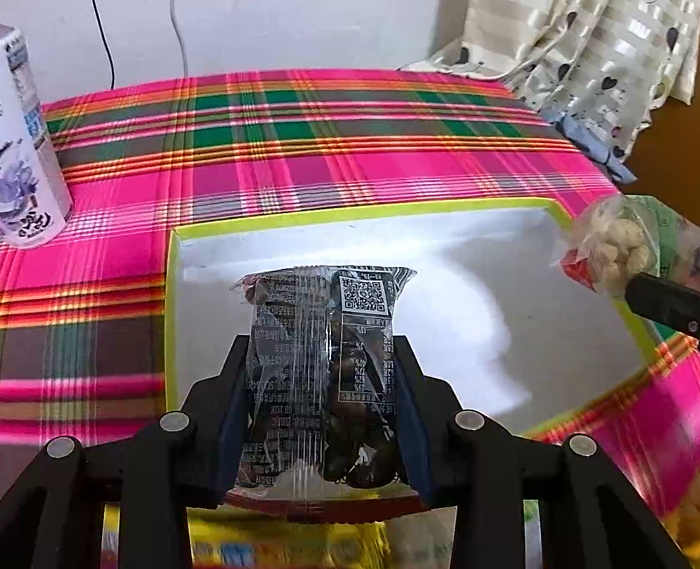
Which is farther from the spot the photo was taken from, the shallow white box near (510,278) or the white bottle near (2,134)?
The shallow white box
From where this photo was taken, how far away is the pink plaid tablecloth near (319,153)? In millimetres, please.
325 mm
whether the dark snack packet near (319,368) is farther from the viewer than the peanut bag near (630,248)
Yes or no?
No
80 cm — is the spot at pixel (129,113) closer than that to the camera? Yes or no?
Yes
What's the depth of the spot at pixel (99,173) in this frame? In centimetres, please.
27.2 cm
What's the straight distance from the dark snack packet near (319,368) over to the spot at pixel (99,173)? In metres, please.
0.287 m
